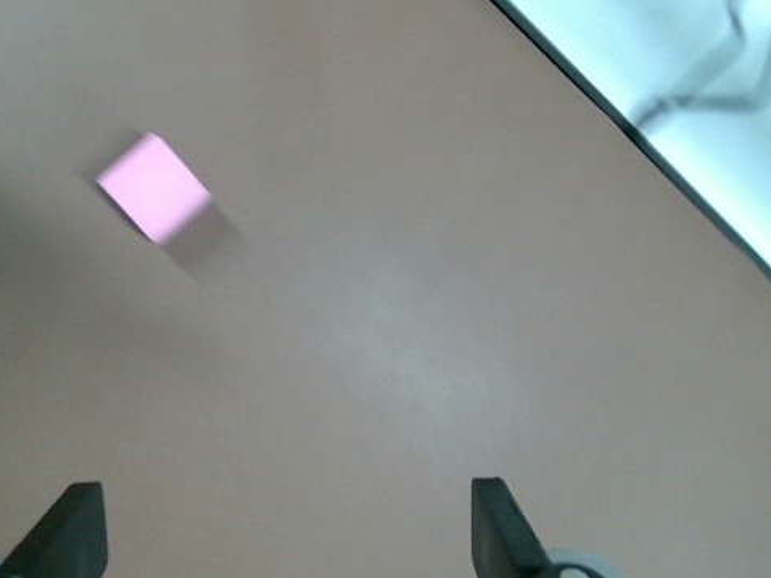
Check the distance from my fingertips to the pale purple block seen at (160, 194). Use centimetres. 37.3 centimetres
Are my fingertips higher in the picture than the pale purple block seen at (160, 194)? no
